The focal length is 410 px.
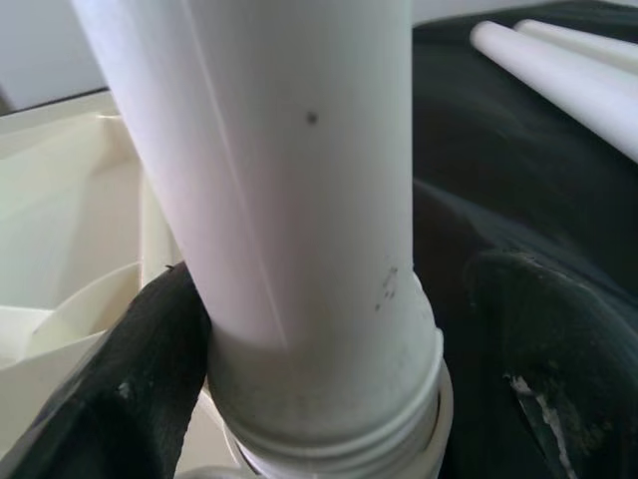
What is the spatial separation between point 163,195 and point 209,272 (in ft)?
0.046

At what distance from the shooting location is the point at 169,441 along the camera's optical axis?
0.067 metres

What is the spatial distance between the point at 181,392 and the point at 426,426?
1.83 inches

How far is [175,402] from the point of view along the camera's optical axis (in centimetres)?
6.9

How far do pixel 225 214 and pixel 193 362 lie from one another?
3.5cm

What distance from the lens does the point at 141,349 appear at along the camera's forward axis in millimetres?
63

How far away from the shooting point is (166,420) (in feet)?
0.217

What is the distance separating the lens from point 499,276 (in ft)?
0.271

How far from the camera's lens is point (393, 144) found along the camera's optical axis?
5.4 centimetres

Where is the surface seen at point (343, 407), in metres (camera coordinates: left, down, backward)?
(-0.004, 0.029, -0.067)

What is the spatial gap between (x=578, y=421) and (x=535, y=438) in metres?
0.014

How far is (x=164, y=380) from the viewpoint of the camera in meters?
0.066

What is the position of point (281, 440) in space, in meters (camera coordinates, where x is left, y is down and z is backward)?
(0.007, 0.036, -0.070)

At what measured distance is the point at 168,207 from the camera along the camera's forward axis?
6.2 centimetres

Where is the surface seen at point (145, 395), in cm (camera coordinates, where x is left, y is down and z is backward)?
(2.7, 2.5, -6.1)

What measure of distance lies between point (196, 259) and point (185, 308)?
15mm

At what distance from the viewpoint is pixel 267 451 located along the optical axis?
0.241ft

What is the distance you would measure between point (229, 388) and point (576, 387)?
0.191ft
